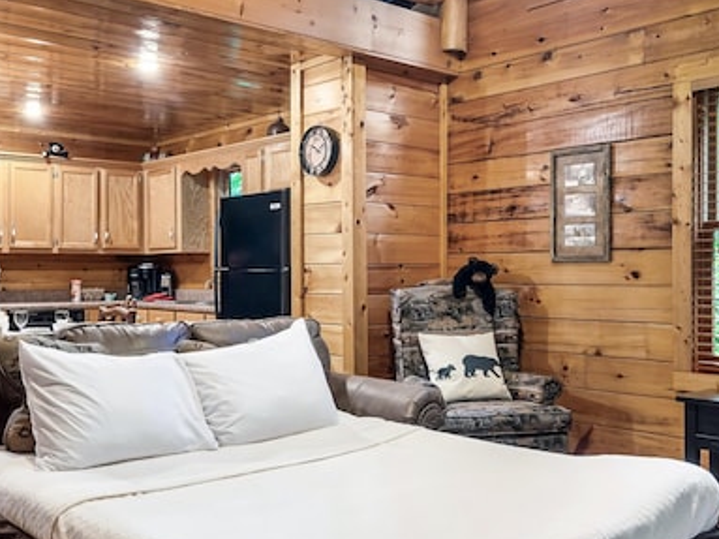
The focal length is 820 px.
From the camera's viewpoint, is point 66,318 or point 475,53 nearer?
point 475,53

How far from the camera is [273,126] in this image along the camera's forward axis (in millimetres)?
6291

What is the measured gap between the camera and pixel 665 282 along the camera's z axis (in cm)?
417

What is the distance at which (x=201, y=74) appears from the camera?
5.31 metres

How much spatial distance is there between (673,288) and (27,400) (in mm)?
3046

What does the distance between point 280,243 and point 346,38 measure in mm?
1338

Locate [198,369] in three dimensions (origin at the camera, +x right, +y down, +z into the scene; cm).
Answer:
(-57, 35, 286)

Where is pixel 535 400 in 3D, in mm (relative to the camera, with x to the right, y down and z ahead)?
(872, 655, 4095)

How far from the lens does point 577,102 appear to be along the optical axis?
179 inches

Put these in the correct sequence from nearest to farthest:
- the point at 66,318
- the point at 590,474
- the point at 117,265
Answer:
the point at 590,474 → the point at 66,318 → the point at 117,265

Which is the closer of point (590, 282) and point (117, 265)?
point (590, 282)

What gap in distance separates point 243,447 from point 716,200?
2614 mm

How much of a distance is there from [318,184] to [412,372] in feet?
4.03

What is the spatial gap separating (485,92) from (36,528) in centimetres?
373

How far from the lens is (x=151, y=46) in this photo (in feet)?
14.6

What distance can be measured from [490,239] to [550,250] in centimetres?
40

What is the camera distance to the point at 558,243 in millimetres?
4601

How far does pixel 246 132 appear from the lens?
691 centimetres

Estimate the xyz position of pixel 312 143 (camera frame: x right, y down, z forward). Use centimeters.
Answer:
(-27, -72, 471)

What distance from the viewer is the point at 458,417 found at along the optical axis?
148 inches

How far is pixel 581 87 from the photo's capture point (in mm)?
4540

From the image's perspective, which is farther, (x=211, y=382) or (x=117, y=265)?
(x=117, y=265)

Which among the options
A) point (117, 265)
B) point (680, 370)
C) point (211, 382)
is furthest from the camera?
point (117, 265)
